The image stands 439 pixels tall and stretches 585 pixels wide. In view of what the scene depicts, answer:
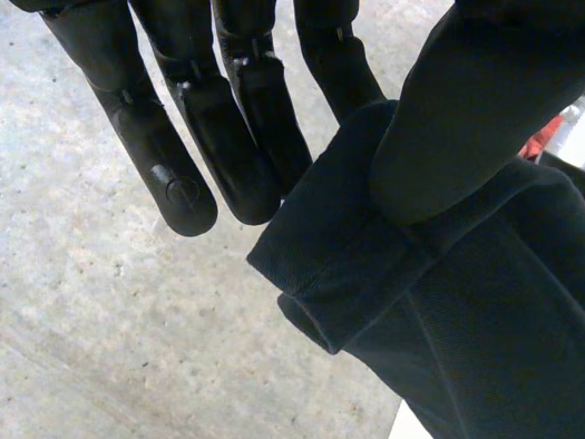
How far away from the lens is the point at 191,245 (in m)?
0.854

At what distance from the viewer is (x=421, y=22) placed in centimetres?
164.4

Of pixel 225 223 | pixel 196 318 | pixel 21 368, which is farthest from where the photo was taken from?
pixel 225 223

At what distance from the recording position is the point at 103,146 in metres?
0.911

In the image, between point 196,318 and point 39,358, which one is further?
point 196,318

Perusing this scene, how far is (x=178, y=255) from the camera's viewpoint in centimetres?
83.4

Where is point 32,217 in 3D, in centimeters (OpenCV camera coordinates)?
(-46.1, -0.3, 78.6)

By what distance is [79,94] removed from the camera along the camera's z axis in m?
0.964

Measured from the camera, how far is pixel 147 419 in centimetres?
67.3

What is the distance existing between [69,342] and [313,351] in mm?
413

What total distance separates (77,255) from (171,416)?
0.321m

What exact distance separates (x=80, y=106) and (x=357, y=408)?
0.832 m

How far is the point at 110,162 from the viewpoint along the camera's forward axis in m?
0.897

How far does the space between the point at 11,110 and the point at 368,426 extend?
0.920 m

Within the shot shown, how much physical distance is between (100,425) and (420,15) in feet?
5.542

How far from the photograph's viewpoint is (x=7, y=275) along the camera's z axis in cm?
72.2

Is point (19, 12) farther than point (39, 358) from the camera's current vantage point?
Yes

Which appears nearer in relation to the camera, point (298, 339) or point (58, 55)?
point (298, 339)

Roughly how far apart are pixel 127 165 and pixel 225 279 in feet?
1.030

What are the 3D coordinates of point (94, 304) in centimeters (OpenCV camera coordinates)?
(-33.2, 14.3, 74.0)

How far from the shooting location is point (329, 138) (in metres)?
1.136

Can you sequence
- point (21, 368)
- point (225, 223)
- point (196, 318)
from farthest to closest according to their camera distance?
1. point (225, 223)
2. point (196, 318)
3. point (21, 368)

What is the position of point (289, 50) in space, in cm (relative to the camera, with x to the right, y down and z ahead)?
(-0.9, -49.1, 127.4)
